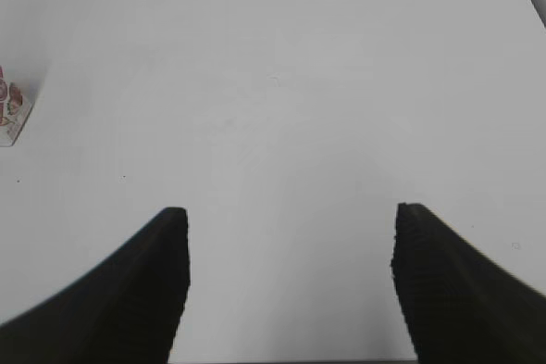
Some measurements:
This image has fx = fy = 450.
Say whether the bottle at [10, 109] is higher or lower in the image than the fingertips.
higher
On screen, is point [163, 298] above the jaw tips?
no
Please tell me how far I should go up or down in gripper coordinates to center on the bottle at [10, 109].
down 7.2 cm
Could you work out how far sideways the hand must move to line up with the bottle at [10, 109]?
left 25.5 cm
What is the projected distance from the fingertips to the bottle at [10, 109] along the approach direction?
30.4 cm
